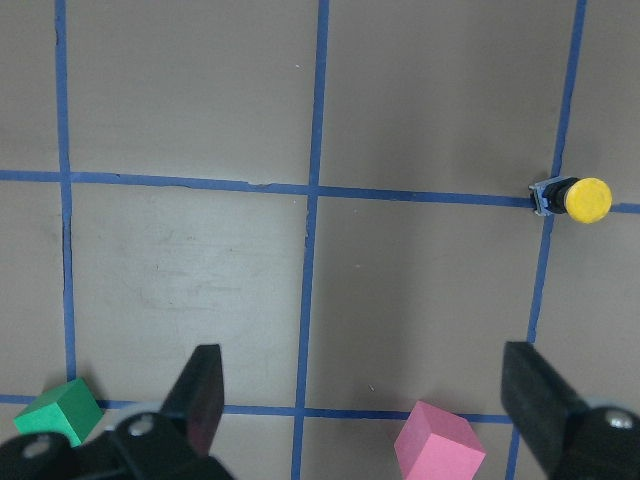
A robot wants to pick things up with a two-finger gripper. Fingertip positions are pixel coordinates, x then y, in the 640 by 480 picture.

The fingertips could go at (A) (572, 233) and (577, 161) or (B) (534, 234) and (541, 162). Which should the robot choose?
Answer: A

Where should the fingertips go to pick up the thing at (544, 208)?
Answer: [[562, 229], [579, 165]]

